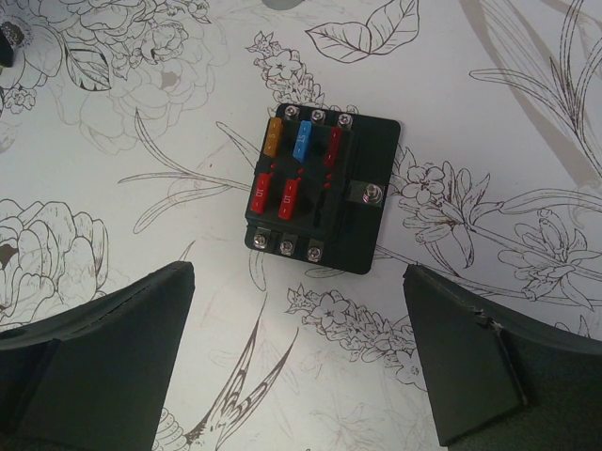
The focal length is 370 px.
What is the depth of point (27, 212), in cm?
23.8
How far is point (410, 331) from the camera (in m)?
0.191
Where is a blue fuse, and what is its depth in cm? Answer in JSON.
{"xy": [299, 152], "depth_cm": 18.1}
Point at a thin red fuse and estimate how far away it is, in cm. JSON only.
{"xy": [285, 213], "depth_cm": 17.8}
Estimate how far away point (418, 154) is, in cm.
20.0
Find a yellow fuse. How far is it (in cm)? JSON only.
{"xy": [275, 127], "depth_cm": 18.5}
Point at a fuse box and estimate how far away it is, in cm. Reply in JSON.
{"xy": [324, 163], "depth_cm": 18.0}
